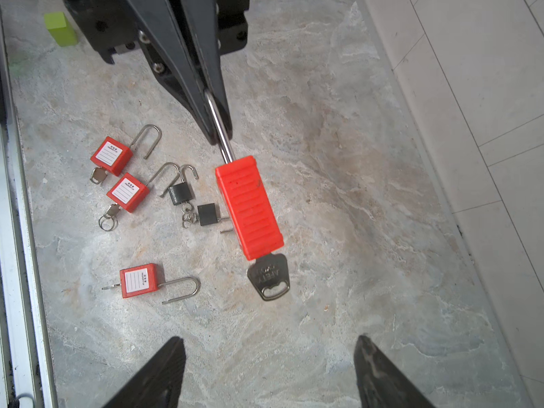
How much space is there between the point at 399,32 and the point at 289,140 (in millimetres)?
355

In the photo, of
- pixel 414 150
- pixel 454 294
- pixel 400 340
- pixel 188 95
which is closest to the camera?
pixel 188 95

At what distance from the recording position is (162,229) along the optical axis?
36.5cm

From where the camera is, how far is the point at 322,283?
395 mm

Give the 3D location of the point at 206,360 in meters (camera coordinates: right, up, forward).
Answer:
(-0.100, -0.221, 0.331)

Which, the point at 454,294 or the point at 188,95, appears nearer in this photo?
the point at 188,95

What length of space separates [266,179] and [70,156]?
322 millimetres

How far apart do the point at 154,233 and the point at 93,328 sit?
0.493ft

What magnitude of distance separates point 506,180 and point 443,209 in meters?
0.10

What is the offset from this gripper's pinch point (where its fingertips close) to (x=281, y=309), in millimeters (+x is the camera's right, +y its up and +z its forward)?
(20, -108, 280)

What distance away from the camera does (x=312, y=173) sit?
44.3cm

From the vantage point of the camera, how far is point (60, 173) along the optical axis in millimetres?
357

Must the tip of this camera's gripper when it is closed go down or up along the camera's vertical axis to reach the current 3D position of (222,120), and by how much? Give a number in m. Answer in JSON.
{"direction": "up", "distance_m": 0.096}

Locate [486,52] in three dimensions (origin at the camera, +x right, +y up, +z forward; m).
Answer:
(0.352, 0.231, 0.409)

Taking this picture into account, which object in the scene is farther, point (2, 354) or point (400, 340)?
point (400, 340)

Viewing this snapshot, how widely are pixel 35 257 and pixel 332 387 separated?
0.49 meters

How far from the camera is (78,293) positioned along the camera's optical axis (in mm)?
321

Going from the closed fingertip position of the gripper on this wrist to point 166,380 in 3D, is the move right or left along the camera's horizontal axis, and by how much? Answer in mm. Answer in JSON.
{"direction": "left", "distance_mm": 30}

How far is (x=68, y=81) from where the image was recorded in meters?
0.40

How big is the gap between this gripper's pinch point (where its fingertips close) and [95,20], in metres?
0.18

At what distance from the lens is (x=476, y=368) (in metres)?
0.41

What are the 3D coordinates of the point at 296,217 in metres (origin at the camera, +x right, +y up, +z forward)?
(0.043, -0.025, 0.415)

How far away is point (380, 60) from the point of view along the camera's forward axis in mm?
547

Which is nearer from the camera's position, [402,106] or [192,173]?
[192,173]

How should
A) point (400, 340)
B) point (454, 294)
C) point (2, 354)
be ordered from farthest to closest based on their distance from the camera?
point (454, 294)
point (400, 340)
point (2, 354)

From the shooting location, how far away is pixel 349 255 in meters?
0.42

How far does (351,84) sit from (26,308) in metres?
0.67
